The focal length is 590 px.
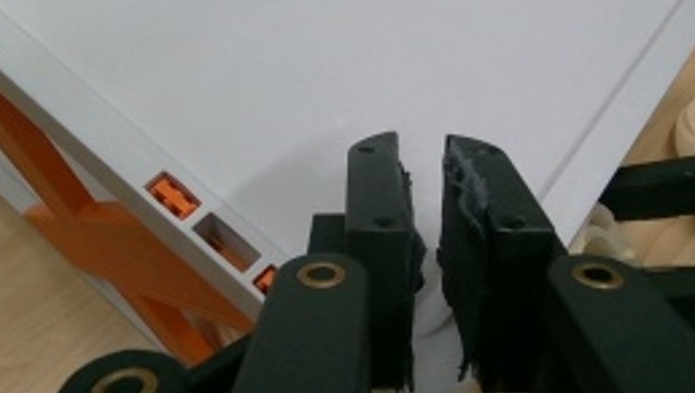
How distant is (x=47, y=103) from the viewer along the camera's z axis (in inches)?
3.75

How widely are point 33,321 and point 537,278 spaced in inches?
9.58

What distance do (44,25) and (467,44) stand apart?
8.5cm

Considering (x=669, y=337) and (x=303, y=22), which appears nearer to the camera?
(x=669, y=337)

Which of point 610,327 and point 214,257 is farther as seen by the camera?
point 214,257

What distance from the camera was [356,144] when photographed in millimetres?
99

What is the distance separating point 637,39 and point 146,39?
0.384ft

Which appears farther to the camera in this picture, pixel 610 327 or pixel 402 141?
pixel 402 141

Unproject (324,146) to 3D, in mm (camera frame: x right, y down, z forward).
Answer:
(-4, -9, 105)

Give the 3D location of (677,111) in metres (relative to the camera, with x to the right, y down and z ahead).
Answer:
(0.217, -0.056, 0.375)

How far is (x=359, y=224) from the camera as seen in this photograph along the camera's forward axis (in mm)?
78

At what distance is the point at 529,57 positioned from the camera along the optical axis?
132 mm

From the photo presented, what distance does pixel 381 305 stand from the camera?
7.9 cm

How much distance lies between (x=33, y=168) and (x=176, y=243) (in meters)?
0.10

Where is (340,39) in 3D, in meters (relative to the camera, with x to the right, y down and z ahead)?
(-0.001, -0.033, 0.122)

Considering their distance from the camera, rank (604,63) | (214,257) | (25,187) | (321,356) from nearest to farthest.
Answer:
(321,356), (214,257), (604,63), (25,187)

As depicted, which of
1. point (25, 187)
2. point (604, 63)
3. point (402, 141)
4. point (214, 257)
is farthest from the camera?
point (25, 187)

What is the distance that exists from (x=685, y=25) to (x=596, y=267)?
4.38 inches

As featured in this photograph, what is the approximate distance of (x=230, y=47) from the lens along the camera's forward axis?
0.369 ft

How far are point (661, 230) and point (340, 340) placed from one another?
322mm

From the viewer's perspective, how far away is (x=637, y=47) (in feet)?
0.47

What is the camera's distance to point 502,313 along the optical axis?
3.16 inches

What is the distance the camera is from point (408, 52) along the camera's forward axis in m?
0.12
